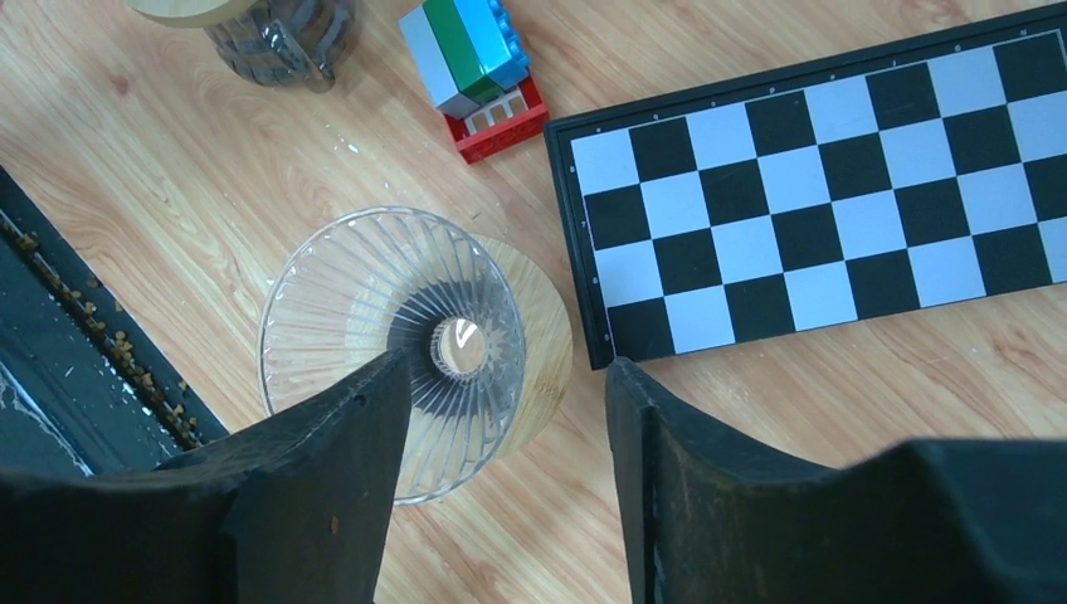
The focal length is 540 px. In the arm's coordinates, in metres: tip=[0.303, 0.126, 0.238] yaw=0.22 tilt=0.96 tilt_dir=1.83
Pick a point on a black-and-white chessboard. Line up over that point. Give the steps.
Black-and-white chessboard: at (832, 191)
Spot straight below the gripper: (529, 356)
Offset right in the image ≈ 0.173 m
Offset up in the image ≈ 0.092 m
Image right, in the arm's axes = (cos(yaw), sin(yaw)) = (cos(0.22), sin(0.22)) = (0.976, 0.218)
Image up, in the arm's axes = (-sin(yaw), cos(yaw)) = (-0.218, 0.976)
Move = offset right * image right + offset up * image up = 0.173 * (0.976, 0.218) + 0.092 * (-0.218, 0.976) = (0.149, 0.128) m
Goal = tip + move = (0.303, 0.126) + (0.149, 0.128) = (0.452, 0.254) m
Distance to move = sqrt(0.149^2 + 0.128^2) = 0.196 m
Lined up to begin with (within 0.02 m)? 0.196 >= 0.02, so no
